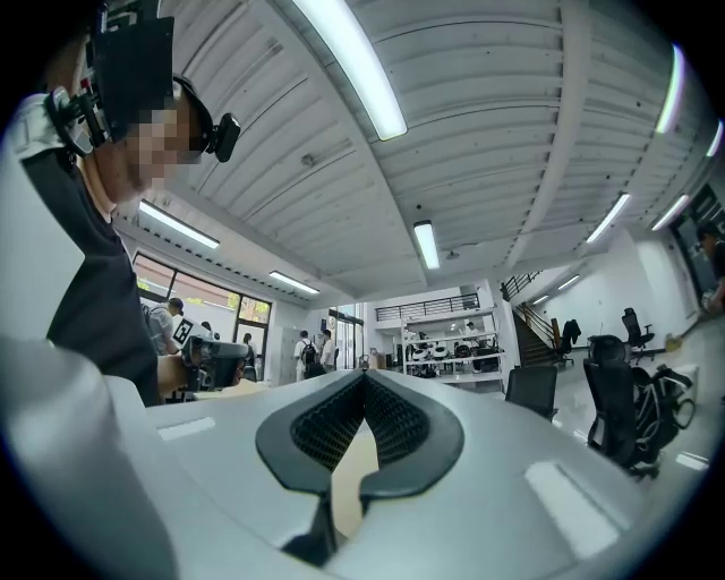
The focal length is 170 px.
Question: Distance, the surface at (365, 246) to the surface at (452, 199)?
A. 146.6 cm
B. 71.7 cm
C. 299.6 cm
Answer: A.

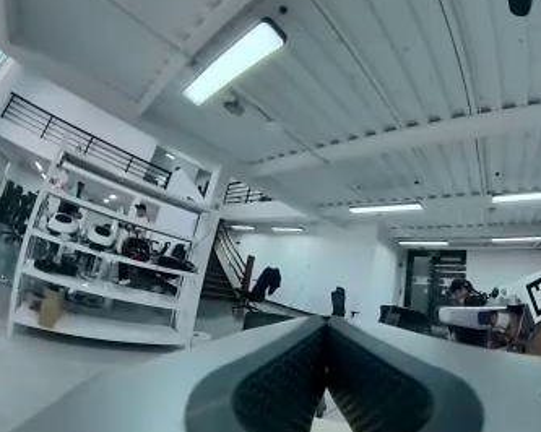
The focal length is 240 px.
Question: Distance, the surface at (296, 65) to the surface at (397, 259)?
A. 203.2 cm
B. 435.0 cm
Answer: B.

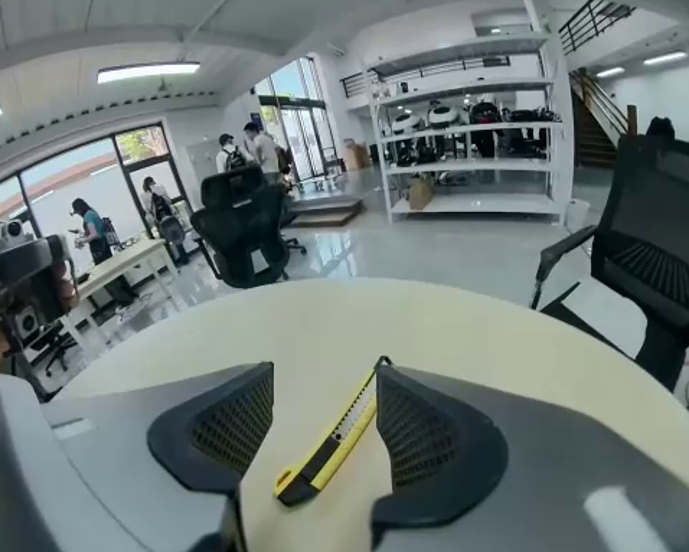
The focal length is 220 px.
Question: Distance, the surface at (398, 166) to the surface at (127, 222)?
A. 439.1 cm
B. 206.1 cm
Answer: A.

